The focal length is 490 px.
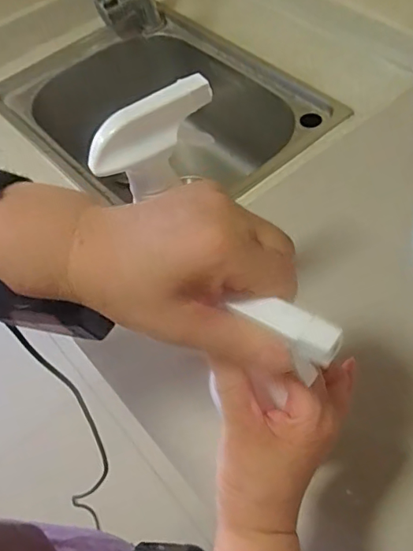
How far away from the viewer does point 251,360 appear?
0.236 m

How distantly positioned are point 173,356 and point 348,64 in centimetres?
55.5

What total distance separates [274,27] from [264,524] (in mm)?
819

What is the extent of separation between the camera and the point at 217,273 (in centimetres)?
21.9

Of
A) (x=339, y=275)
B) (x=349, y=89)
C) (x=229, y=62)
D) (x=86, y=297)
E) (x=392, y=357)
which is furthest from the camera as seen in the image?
(x=229, y=62)

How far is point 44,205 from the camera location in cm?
25.1

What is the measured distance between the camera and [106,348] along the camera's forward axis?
19.76 inches

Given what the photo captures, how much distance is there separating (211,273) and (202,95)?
168mm

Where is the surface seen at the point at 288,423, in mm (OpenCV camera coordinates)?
(46, 83, 264)

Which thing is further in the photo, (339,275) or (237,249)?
(339,275)

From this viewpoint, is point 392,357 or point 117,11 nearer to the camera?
point 392,357

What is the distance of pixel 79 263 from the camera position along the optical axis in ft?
0.773

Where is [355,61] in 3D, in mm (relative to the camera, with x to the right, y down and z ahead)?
(232, -326, 768)

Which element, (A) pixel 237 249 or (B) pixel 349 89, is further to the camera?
(B) pixel 349 89

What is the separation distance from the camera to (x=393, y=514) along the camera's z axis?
0.368 meters

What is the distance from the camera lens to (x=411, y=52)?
71.6 centimetres

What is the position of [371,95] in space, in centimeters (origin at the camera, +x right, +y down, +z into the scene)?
(25.0, -26.6, 73.8)

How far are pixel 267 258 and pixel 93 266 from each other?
8.0cm

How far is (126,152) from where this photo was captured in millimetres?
333

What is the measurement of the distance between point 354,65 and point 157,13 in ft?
1.232

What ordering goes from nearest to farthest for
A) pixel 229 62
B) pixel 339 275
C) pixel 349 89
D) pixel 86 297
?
pixel 86 297 < pixel 339 275 < pixel 349 89 < pixel 229 62

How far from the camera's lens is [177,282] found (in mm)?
224

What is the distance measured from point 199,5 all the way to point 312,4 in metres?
0.220
